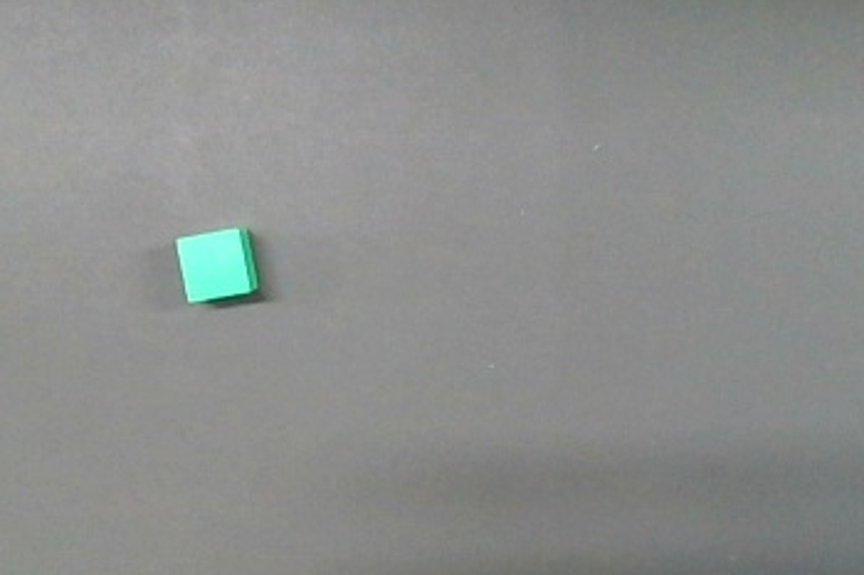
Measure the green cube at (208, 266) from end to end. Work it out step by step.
Real span: about 4.2 cm
Opposite edges: (180, 271), (253, 259)
Span in the image = sqrt((253 - 180)^2 + (271 - 259)^2) = 74 px
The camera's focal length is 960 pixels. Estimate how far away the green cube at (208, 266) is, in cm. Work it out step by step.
Depth = focal length * real span / span in the image = 960 * 4.2 / 74 = 54.5 cm
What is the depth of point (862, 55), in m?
0.523
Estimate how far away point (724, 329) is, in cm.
55.0
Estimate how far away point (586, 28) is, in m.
0.525
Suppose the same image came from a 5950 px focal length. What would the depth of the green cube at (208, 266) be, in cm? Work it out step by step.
Depth = focal length * real span / span in the image = 5950 * 4.2 / 74 = 337.7 cm
